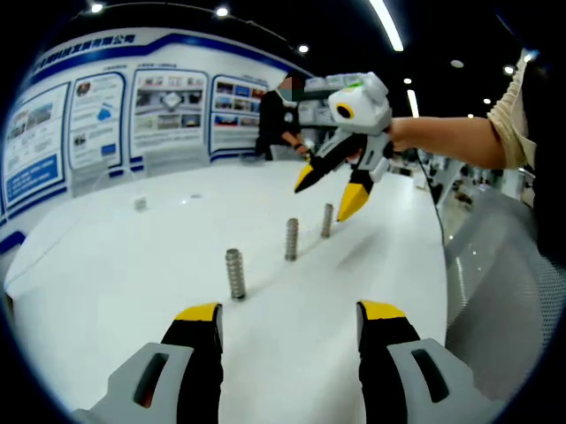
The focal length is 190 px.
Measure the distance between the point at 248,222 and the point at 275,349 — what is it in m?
0.259

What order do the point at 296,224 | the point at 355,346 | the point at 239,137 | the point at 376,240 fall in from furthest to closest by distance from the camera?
the point at 239,137 → the point at 376,240 → the point at 296,224 → the point at 355,346

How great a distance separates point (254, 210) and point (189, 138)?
6.430ft

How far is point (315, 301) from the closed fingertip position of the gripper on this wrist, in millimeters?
78

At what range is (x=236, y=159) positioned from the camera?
7.790 ft

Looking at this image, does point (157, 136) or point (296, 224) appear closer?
point (296, 224)

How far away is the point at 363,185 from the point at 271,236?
17.0 centimetres

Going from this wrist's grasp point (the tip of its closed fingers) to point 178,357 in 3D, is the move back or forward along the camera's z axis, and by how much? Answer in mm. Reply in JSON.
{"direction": "back", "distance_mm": 67}

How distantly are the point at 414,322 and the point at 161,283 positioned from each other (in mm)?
289

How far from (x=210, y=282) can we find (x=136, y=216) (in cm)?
30.8

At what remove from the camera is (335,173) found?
1.024 meters

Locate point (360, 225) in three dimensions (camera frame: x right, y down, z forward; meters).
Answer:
(0.156, 0.019, 0.371)

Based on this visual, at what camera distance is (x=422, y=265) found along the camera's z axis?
235 mm

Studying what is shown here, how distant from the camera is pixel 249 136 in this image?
241.5cm

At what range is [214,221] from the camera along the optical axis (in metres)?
0.352

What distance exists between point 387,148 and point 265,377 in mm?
273

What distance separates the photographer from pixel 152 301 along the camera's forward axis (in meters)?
0.150

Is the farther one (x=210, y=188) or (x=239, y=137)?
(x=239, y=137)

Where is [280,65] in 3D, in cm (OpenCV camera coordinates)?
(-8.4, -245.7, 232.1)

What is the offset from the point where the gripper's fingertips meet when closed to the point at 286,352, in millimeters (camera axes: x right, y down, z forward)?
(-3, 53, 9)

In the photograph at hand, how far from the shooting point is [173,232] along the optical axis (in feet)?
0.958

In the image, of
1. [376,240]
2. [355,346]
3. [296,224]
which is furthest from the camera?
[376,240]

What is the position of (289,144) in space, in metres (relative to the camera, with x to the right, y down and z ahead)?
(0.030, -0.594, 1.460)

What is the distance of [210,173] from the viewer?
2.825 ft

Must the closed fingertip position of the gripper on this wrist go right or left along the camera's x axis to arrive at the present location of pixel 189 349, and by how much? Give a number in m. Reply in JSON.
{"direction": "left", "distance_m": 0.044}

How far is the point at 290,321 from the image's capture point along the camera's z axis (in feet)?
0.511

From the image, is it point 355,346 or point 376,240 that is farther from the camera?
point 376,240
